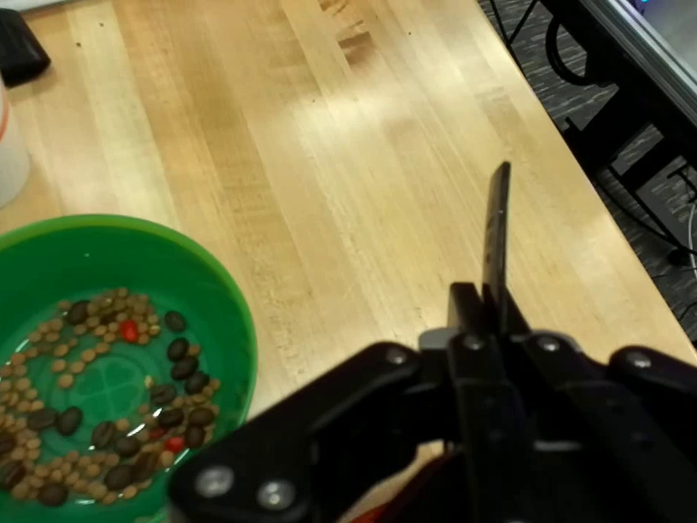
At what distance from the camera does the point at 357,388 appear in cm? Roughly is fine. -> About 11 centimeters
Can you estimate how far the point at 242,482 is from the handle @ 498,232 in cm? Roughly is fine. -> About 10 centimeters
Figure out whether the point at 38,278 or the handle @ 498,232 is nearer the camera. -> The handle @ 498,232
